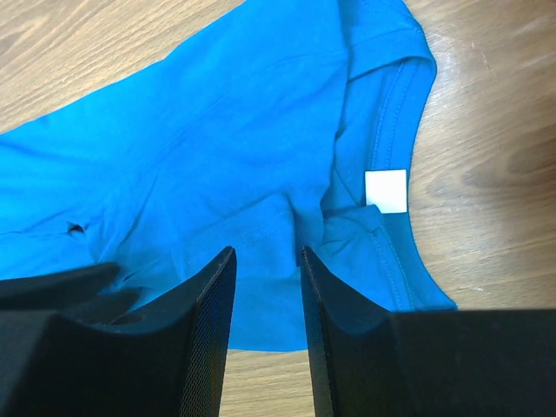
Operator: To set a sponge in the same half of the image as the white tag at pixel (385, 186), should the robot put it in the right or left half?
Robot: Right.
Operator: If I add a logo on one half, which half keeps it off the white tag at pixel (385, 186), left or right?
Robot: Left.
